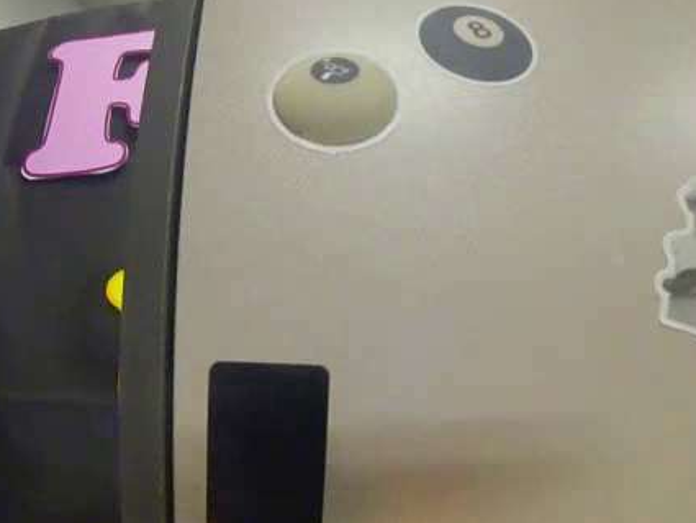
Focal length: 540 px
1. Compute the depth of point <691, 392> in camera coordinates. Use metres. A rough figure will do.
0.14 m
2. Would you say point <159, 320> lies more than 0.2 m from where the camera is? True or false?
False
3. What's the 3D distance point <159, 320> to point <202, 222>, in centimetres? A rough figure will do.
3 cm
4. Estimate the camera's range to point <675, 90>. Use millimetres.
171 mm
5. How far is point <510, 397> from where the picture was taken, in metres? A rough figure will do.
0.14 m
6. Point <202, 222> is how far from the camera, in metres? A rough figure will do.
0.15 m
